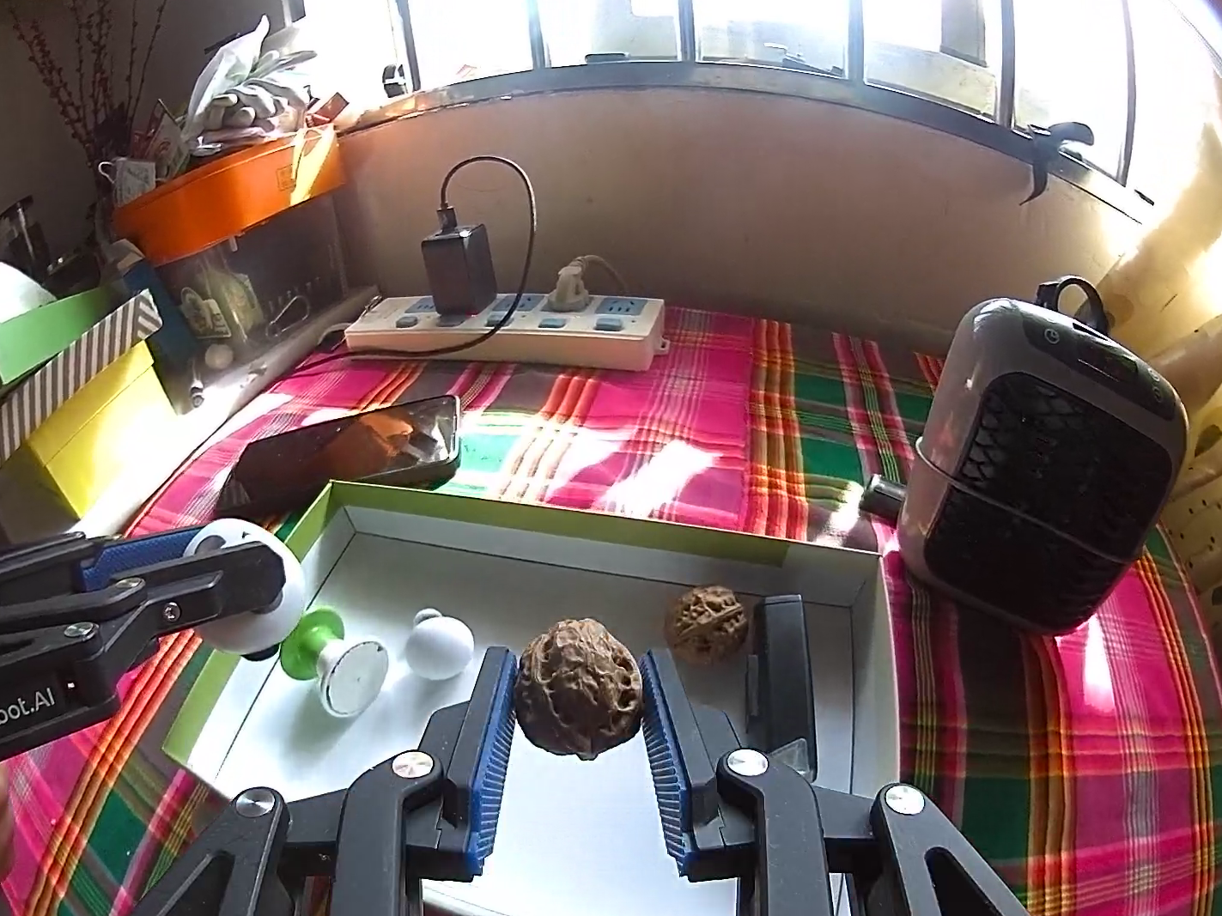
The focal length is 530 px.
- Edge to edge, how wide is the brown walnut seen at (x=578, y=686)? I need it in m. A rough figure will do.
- 0.03 m.
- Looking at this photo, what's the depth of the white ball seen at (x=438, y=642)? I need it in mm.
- 180 mm.
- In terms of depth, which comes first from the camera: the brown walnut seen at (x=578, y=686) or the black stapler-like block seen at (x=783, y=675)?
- The brown walnut.
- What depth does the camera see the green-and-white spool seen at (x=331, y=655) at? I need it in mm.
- 173 mm.
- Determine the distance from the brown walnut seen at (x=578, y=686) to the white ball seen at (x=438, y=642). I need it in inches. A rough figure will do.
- 4 in.
